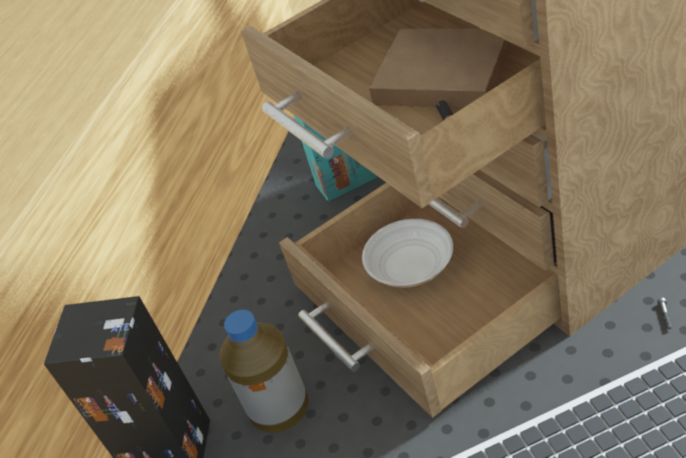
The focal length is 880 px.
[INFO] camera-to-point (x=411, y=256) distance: 104.4 centimeters
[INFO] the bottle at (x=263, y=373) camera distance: 86.3 centimeters
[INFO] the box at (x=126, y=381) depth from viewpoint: 79.7 centimeters
